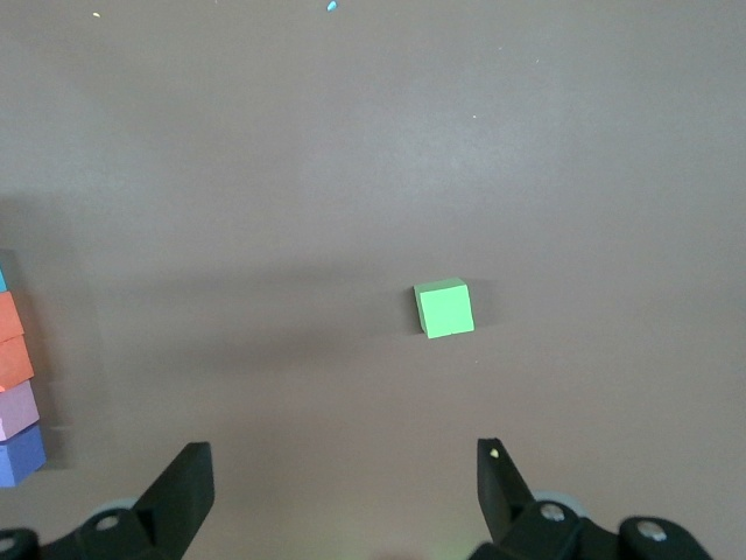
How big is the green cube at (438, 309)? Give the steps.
True span ≈ 6.7 cm
Opposite edges: (417, 313), (471, 303)
Apparent span = √((471 − 417)² + (313 − 303)²) = 55 px
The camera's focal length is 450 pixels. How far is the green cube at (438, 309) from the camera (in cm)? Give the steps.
Depth = focal length × true span / apparent span = 450 × 6.7 / 55 = 54.8 cm
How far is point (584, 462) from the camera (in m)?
0.653
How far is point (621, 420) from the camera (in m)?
0.642
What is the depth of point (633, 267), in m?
0.603
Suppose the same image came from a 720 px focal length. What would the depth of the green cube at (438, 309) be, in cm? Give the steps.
Depth = focal length × true span / apparent span = 720 × 6.7 / 55 = 87.7 cm
